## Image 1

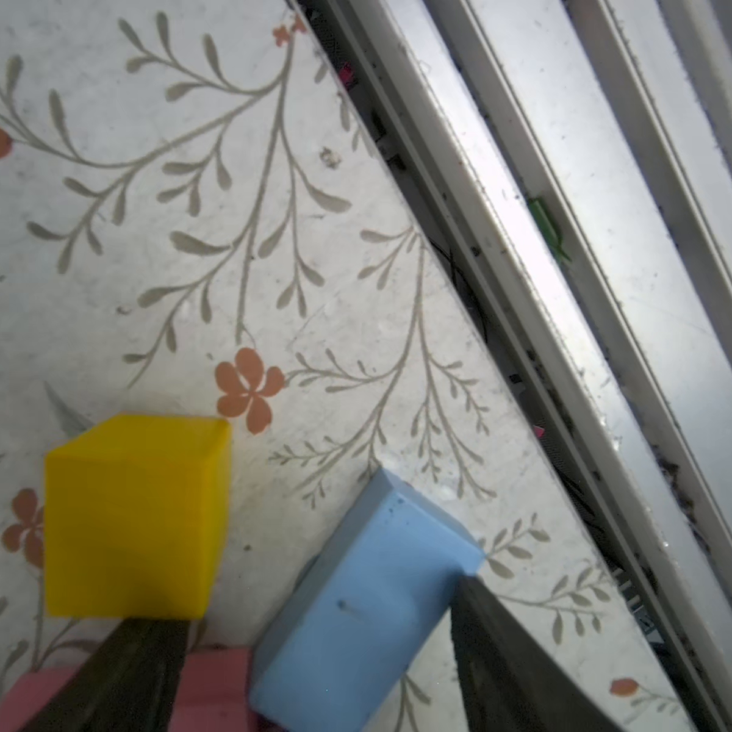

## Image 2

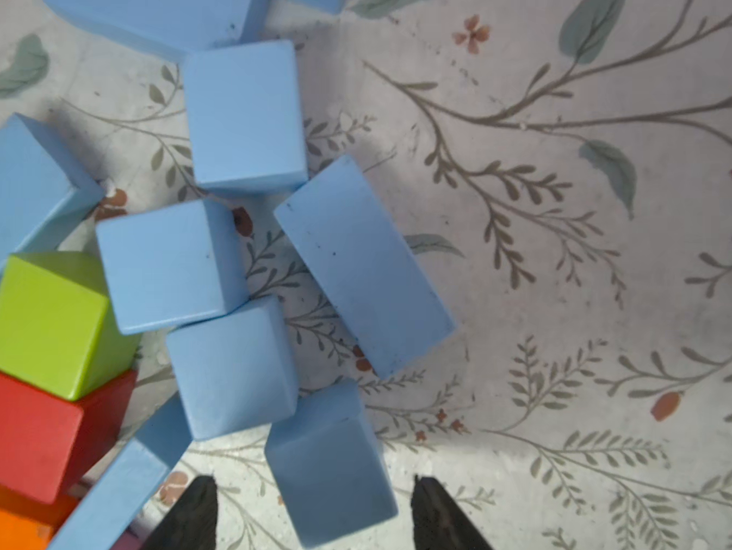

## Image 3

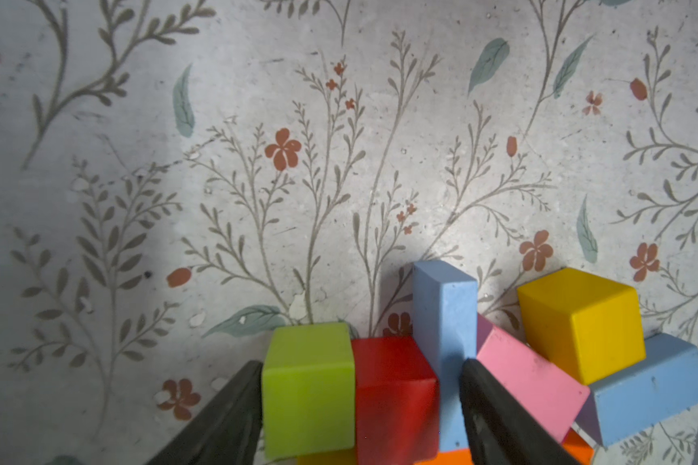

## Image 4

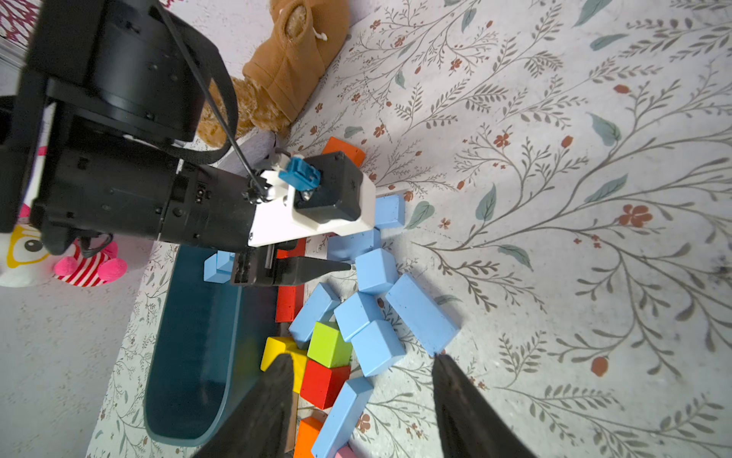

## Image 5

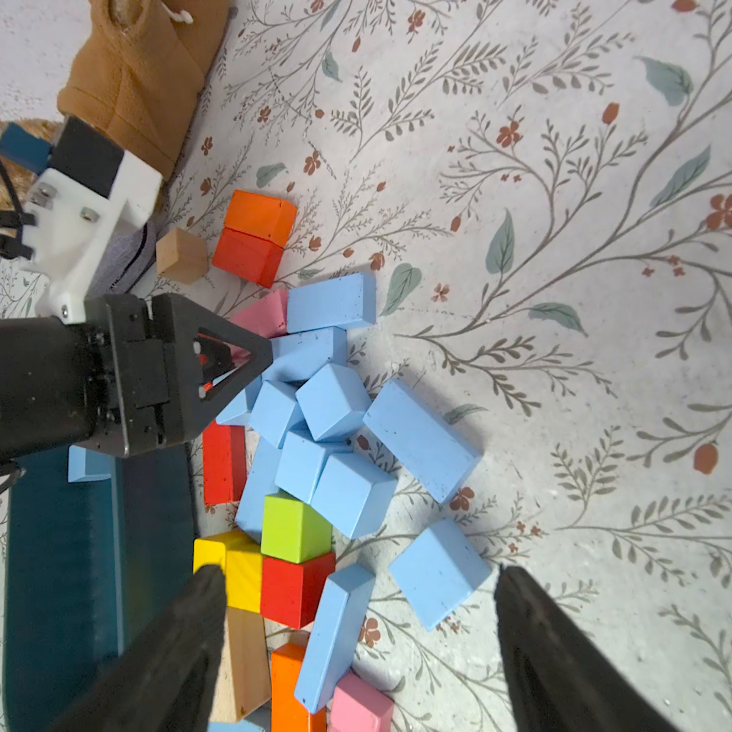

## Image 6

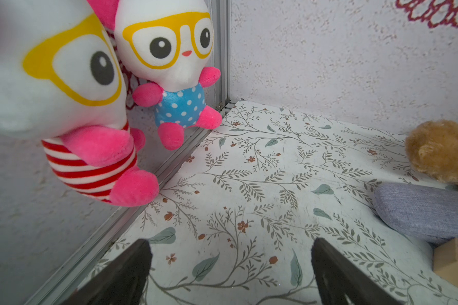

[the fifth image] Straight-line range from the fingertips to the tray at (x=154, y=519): 21.7cm.
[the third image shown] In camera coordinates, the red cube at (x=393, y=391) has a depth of 8.8cm.
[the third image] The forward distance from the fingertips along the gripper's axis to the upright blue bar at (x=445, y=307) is 0.7cm.
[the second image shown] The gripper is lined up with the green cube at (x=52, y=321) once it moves 7.4cm left and 3.6cm up.
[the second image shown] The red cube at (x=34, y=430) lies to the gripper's left.
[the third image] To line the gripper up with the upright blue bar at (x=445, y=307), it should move 2.6cm right and 2.2cm up.
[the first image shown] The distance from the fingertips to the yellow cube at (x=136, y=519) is 4.9cm.
